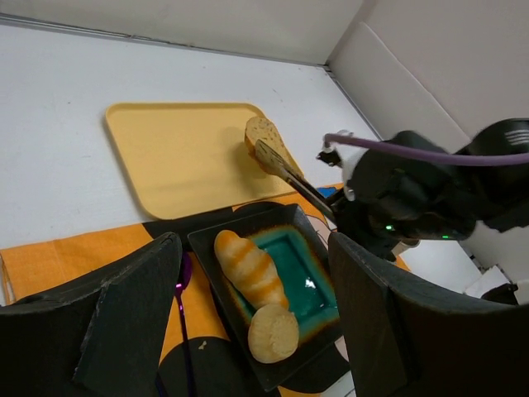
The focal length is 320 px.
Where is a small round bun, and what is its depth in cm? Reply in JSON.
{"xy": [274, 330], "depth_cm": 35.0}
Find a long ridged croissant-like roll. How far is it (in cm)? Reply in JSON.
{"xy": [250, 269], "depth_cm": 39.9}
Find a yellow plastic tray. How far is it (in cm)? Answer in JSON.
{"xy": [188, 163], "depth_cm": 50.6}
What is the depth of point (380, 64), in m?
0.889
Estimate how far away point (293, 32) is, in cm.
84.2
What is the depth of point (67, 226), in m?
0.371
